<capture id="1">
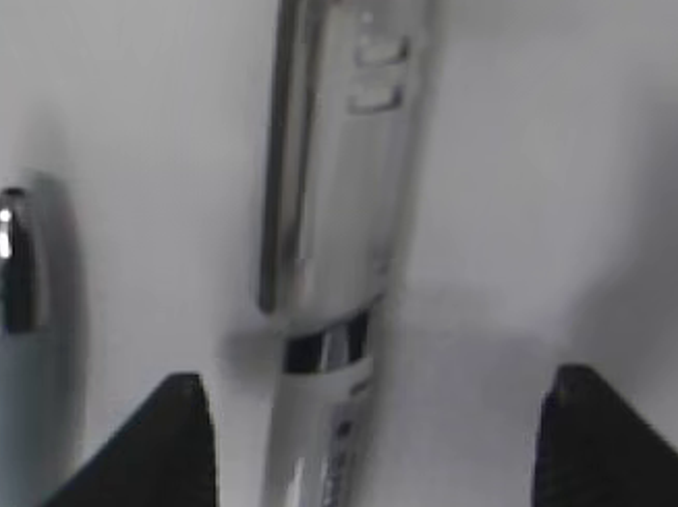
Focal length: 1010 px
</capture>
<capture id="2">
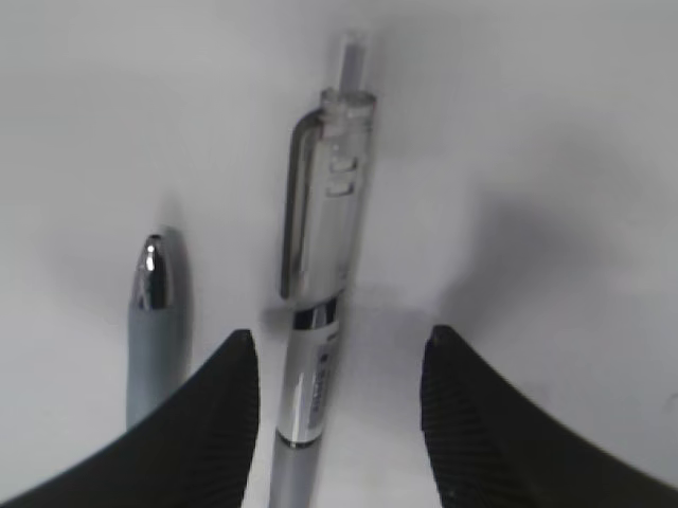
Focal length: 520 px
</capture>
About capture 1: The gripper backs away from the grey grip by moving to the right.
